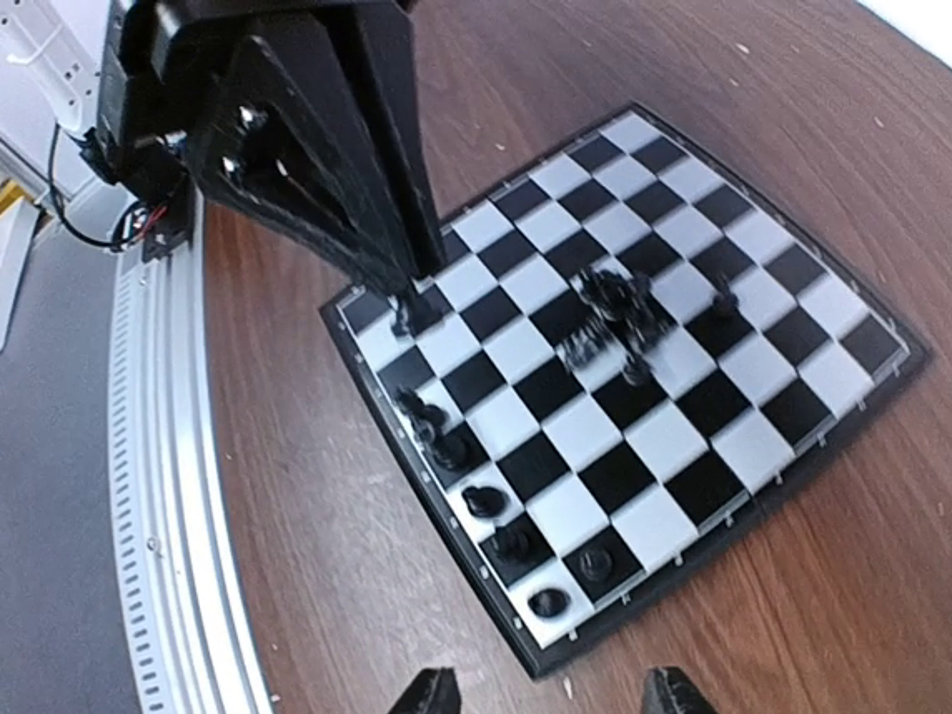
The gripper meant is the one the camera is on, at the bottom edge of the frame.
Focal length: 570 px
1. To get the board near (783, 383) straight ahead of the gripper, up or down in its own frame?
down
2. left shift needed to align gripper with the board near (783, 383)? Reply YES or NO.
NO
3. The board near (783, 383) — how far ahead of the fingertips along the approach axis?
around 7.8 inches
